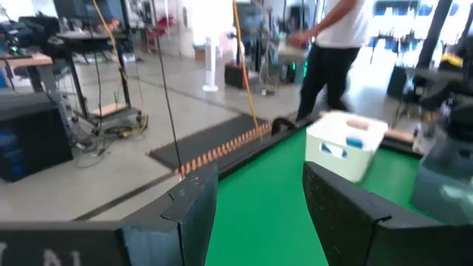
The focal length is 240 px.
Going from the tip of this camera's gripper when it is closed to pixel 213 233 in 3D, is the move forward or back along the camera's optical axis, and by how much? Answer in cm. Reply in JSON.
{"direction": "forward", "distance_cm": 25.2}

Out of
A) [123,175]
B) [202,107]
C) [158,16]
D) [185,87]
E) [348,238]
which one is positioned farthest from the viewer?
[158,16]

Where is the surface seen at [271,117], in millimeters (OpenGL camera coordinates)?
(421, 222, -3054)

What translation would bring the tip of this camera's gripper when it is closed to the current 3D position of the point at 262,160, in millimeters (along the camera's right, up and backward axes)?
(46, -40, -450)

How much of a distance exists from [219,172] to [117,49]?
7.969 feet

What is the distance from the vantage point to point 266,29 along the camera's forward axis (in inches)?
156.14

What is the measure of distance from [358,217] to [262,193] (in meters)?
0.399

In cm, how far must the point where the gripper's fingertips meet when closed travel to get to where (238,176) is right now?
39.5

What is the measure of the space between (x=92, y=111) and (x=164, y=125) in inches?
31.61

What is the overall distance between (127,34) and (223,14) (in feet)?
8.839

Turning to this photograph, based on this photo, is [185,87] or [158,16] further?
[158,16]

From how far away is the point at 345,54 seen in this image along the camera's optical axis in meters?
1.840

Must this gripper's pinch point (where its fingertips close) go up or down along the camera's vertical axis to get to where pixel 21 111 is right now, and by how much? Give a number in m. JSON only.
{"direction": "up", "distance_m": 0.194}

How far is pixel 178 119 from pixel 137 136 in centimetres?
53.4

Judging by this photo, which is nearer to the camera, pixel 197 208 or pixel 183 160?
pixel 197 208

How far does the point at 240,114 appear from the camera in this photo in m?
3.106

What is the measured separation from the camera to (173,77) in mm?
4701

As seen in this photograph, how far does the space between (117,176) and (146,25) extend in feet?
14.673

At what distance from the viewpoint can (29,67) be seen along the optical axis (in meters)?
2.044

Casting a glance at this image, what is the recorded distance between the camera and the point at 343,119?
2.098ft

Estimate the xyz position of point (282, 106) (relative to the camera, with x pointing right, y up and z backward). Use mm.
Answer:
(640, 424, -3472)

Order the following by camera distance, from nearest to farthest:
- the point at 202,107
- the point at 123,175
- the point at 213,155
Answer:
the point at 123,175
the point at 213,155
the point at 202,107

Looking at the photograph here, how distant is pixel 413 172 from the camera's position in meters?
0.528

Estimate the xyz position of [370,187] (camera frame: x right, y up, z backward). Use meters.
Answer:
(0.263, -0.106, -0.476)

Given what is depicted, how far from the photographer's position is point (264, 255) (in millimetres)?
332

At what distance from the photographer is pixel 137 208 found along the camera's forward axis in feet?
5.185

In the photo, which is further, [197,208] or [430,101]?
[430,101]
